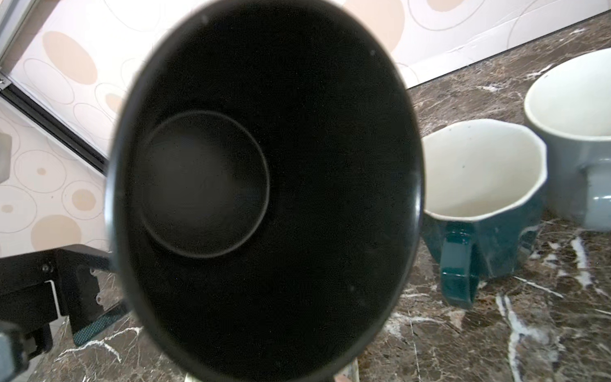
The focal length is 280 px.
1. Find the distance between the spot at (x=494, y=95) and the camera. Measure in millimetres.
The depth is 376 mm.
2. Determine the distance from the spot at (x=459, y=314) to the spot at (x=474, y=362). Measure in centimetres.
They're about 3.6 cm apart.
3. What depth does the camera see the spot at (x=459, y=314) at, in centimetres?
The depth is 24.1 cm.
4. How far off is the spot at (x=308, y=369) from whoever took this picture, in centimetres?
I'd estimate 6.3 cm.
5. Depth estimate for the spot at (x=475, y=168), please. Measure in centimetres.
Approximately 23.5 cm.
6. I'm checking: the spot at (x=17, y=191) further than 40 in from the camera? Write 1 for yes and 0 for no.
0
